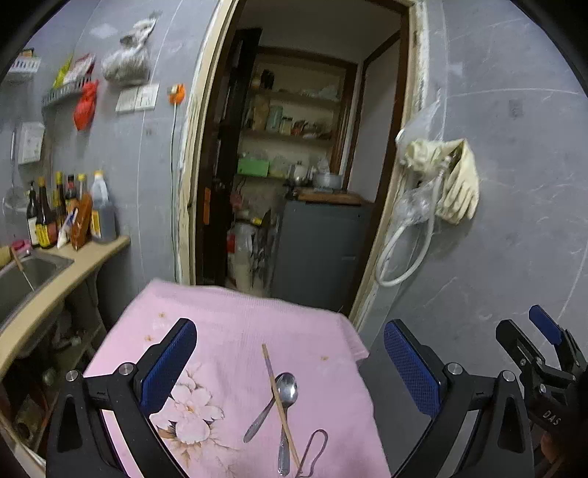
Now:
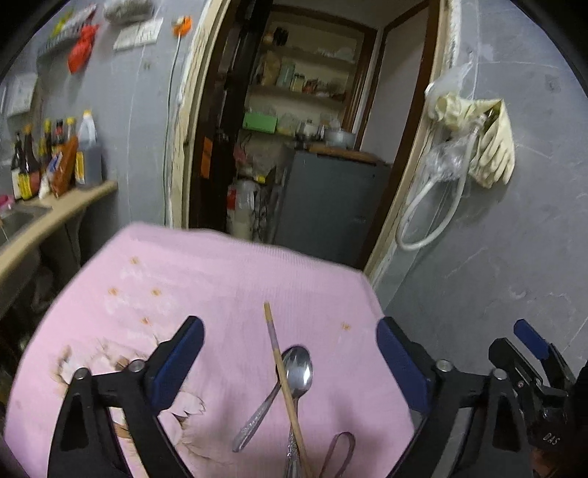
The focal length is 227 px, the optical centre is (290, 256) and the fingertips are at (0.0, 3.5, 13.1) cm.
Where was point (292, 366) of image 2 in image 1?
[282, 386]
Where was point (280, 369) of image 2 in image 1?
[274, 388]
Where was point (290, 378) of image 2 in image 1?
[282, 394]
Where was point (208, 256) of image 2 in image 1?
[218, 310]
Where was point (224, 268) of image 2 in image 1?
[231, 319]
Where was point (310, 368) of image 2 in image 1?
[295, 387]
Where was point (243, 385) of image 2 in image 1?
[249, 400]
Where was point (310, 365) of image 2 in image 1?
[295, 385]
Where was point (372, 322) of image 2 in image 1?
[347, 354]
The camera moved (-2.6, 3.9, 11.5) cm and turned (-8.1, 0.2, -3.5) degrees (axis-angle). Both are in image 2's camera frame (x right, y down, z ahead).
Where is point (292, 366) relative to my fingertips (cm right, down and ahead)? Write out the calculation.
In image 1: (282, 386)
Lens distortion: too large to triangulate
Depth by eye ~ 21.6 cm
Right of the camera ~ 0.2 cm
Down from the camera ~ 11.4 cm
Offset = (right, down, depth) - fingertips = (0.2, 11.4, 21.6) - (0.0, 3.5, 13.1) = (0.2, 7.9, 8.5) cm
Between the fingers? no
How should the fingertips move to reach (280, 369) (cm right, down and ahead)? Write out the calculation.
In image 1: (274, 388)
Lens distortion: too large to triangulate
Depth by eye ~ 21.7 cm
Right of the camera ~ -1.1 cm
Down from the camera ~ 11.9 cm
Offset = (right, down, depth) - fingertips = (-1.1, 11.9, 21.7) - (0.0, 3.5, 13.1) = (-1.1, 8.4, 8.6) cm
Between the fingers? no
